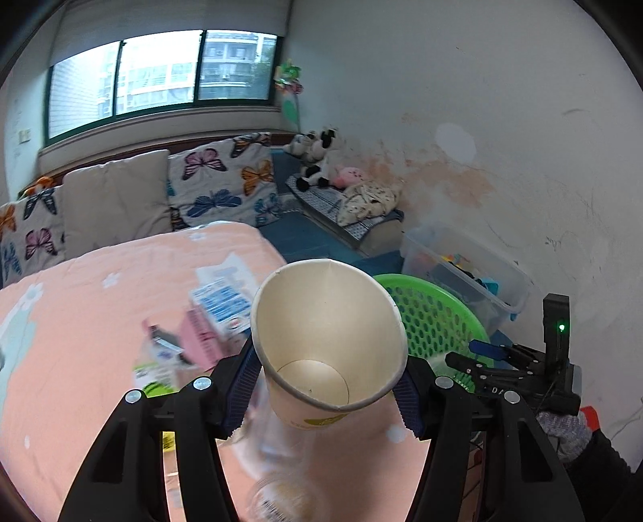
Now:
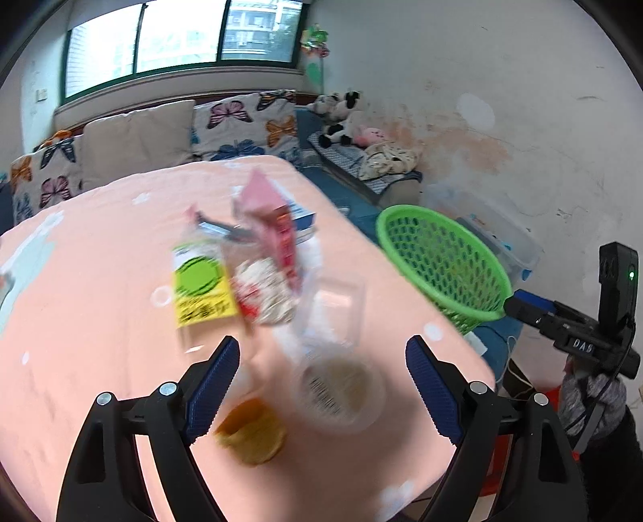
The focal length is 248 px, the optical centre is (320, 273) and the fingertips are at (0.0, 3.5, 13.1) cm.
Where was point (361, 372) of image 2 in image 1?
[309, 493]
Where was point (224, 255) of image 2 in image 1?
[178, 380]
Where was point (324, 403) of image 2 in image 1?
[275, 518]
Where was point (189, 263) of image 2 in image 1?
[148, 388]
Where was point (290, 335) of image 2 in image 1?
[248, 450]
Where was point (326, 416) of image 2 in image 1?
out of view
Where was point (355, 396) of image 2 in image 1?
[305, 511]
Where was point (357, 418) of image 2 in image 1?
out of view
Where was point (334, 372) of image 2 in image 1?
[284, 492]
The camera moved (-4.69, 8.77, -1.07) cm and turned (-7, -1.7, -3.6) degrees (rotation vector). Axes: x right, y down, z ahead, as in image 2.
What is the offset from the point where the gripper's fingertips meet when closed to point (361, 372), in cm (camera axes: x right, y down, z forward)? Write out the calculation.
In image 1: (309, 493)
Lens distortion: too large to triangulate
Depth ≈ 17.5 cm
Right of the camera ≈ 3.1 cm
Down from the camera ≈ 7.5 cm
Offset = (right, down, depth) − fingertips = (3.1, 7.5, 17.5) − (0.0, 3.5, 13.1) = (3.1, 4.0, 4.4) cm
Between the fingers? no
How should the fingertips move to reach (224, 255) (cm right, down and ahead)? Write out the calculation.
In image 1: (178, 380)
Lens distortion: too large to triangulate
Depth ≈ 22.5 cm
Right of the camera ≈ -9.2 cm
Down from the camera ≈ -1.7 cm
Offset = (right, down, depth) − fingertips = (-9.2, -1.7, 22.5) − (0.0, 3.5, 13.1) = (-9.2, -5.2, 9.4) cm
Between the fingers? no
